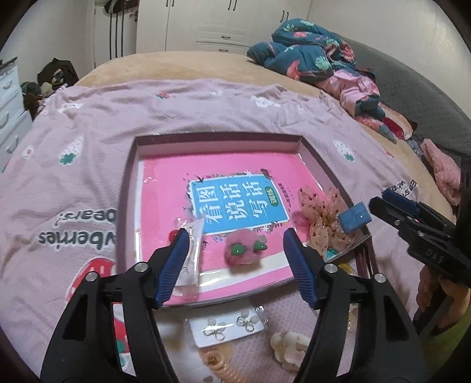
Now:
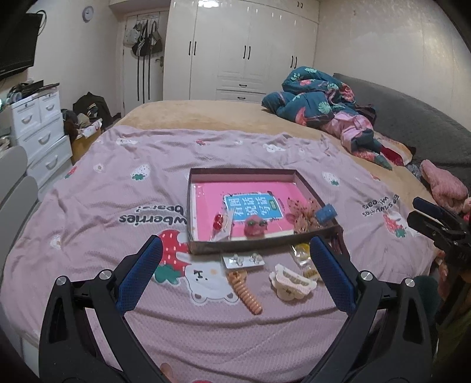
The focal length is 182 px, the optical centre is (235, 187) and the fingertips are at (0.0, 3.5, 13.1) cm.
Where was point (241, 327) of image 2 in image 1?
out of view
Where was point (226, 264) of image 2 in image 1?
[197, 338]
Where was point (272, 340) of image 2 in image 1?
out of view
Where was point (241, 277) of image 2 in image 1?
[225, 361]
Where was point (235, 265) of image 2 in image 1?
[211, 339]
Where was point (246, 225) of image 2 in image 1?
[228, 247]
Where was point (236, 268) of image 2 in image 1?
[214, 345]
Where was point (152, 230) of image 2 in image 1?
[75, 261]
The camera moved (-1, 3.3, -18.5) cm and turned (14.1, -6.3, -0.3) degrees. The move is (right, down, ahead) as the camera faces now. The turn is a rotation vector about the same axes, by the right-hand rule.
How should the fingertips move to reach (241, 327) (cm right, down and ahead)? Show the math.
In image 1: out of view, so can't triangulate
Depth ~ 19.2 cm
Right of the camera ~ 0.8 cm
Down from the camera ~ 18.9 cm
Offset = (right, down, depth) - fingertips = (0.8, 18.9, 19.2) - (0.0, 3.5, 13.1) = (0.8, 15.4, 6.1) cm
Between the fingers? no
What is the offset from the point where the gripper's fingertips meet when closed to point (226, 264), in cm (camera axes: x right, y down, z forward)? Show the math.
In image 1: (197, 338)
Lens distortion: too large to triangulate
Depth ~ 26.8 cm
Right of the camera ~ -1.3 cm
Down from the camera ~ 12.0 cm
Offset = (right, down, depth) - fingertips = (-1.3, 12.0, 26.8) - (0.0, 3.5, 13.1) = (-1.3, 8.5, 13.7) cm
Between the fingers? no
